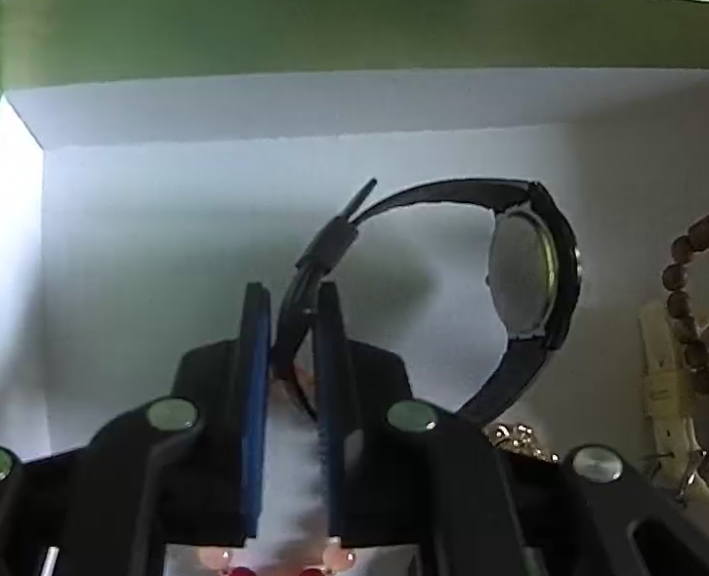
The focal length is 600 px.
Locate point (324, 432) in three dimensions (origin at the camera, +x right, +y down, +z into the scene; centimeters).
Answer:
(-0.4, 2.2, 8.9)

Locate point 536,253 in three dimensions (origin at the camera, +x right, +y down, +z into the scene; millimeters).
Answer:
(40, -6, 128)

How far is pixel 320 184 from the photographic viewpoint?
159mm

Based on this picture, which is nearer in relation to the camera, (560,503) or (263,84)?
(560,503)

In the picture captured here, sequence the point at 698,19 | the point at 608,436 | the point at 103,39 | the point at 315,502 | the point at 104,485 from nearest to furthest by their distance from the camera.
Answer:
the point at 104,485 → the point at 103,39 → the point at 698,19 → the point at 315,502 → the point at 608,436

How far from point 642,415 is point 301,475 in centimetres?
10.6

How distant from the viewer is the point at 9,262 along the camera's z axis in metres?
0.117

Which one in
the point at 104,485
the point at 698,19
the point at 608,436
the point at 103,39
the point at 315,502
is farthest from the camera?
the point at 608,436

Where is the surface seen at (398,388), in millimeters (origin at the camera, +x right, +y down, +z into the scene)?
(7, 16, 96)

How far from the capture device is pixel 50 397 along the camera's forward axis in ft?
0.450

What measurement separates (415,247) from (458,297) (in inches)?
0.72

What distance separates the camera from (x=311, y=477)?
14.9 cm

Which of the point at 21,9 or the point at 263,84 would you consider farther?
the point at 263,84

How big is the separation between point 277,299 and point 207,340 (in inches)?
0.82

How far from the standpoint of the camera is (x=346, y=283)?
158 mm

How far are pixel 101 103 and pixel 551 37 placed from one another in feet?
0.338

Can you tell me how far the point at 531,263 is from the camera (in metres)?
0.129

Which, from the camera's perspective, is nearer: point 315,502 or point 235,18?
point 235,18

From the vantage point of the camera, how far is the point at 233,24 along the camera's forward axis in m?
0.099

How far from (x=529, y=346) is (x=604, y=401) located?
0.059 m

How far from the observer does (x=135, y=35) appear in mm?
97

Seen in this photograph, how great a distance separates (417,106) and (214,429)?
3.94 inches

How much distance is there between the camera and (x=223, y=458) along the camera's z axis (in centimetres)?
8.0
